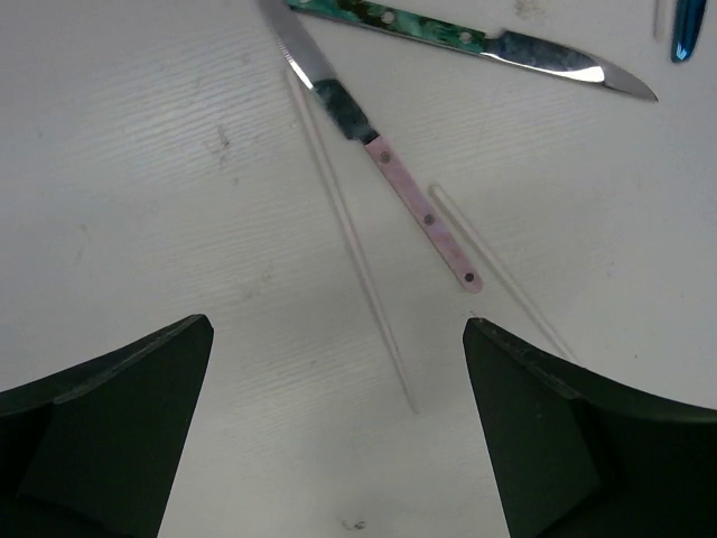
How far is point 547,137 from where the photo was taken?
0.271 meters

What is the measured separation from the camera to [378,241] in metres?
0.271

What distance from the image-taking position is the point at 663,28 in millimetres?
266

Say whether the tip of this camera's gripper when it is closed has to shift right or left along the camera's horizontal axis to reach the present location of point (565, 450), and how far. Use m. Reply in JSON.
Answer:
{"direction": "right", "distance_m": 0.045}

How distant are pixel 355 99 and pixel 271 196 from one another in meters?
0.075

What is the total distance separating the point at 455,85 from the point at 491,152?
0.046 meters

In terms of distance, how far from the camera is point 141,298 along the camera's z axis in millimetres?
261

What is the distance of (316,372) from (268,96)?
0.170 metres

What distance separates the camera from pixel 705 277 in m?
0.305

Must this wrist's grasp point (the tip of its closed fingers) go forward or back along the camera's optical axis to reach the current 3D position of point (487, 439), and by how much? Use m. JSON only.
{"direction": "back", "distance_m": 0.021}

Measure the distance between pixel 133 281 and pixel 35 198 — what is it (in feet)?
0.226

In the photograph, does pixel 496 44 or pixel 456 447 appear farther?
pixel 456 447

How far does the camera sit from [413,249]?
27.5 centimetres

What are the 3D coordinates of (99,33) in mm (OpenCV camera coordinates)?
(-136, -129, 230)

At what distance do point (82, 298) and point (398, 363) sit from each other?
19.8cm

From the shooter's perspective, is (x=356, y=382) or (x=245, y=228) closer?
(x=245, y=228)

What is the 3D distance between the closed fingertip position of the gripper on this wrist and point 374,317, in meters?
0.133

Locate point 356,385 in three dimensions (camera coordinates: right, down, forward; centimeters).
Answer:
(0.2, 7.2, 28.9)

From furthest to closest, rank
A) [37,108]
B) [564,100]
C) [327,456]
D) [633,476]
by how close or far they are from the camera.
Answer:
[327,456] → [564,100] → [37,108] → [633,476]

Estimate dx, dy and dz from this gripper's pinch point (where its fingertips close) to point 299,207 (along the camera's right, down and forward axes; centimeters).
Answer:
(-2.7, -5.7, 11.2)

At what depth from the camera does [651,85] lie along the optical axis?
27.2 centimetres

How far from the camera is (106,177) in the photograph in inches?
9.66

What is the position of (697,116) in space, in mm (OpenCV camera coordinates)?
(222, -103, 280)

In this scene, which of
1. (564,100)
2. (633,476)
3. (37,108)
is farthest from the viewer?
(564,100)

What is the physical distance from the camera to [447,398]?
299mm

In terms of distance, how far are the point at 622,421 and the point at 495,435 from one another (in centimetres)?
6.1

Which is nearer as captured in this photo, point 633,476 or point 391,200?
point 633,476
